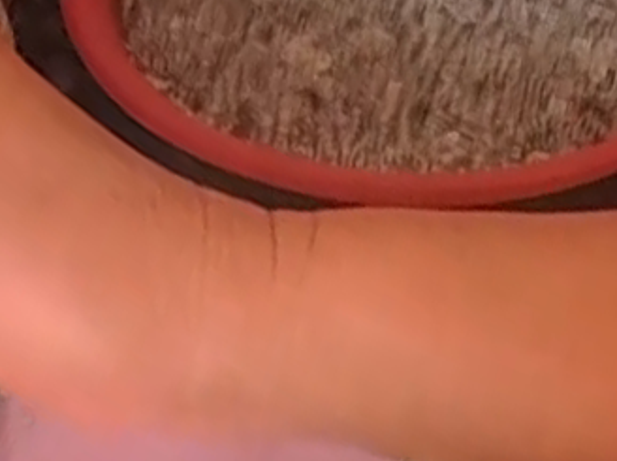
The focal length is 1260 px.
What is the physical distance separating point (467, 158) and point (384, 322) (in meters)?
0.131

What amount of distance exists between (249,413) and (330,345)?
2.4cm

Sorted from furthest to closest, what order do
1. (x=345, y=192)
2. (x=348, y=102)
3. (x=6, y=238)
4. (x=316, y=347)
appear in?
(x=348, y=102)
(x=345, y=192)
(x=316, y=347)
(x=6, y=238)

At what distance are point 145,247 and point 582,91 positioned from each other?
0.680 feet

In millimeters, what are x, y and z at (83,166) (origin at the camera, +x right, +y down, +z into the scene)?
(-41, -12, 238)

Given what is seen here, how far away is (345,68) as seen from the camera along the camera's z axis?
405mm

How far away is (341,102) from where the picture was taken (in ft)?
1.315

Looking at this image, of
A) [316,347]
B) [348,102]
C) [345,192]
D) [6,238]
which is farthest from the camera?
[348,102]

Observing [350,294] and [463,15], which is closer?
[350,294]

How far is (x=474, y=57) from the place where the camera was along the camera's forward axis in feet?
1.321

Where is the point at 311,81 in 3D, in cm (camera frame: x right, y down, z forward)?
(0.1, -4.7, 40.3)

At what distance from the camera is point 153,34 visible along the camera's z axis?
0.421m

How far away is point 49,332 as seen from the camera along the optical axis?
23.7cm

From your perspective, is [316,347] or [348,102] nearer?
[316,347]

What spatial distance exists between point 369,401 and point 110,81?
0.560ft

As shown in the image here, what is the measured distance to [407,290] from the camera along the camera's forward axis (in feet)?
0.860

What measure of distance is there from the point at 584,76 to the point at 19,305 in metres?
0.227

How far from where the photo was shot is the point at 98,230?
9.18 inches

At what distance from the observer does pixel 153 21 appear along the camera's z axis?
42.7cm

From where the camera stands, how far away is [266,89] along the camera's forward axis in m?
0.402

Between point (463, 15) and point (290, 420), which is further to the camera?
point (463, 15)

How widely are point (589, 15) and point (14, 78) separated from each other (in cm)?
23.6

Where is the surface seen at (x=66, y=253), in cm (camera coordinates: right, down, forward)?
(-4.3, 0.4, 23.0)
